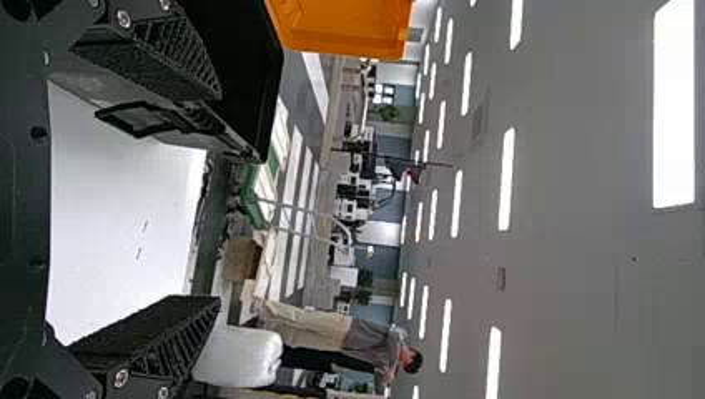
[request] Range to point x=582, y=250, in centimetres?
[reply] Somewhere near 277.9 centimetres.
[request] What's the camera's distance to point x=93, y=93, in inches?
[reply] I'd say 13.2 inches.
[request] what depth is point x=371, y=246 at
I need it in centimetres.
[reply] About 1171.9 centimetres.
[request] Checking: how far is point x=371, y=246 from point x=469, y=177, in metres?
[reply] Just about 5.877 metres.
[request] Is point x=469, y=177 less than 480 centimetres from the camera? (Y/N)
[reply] N
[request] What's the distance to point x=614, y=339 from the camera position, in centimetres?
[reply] About 231.6 centimetres from the camera.
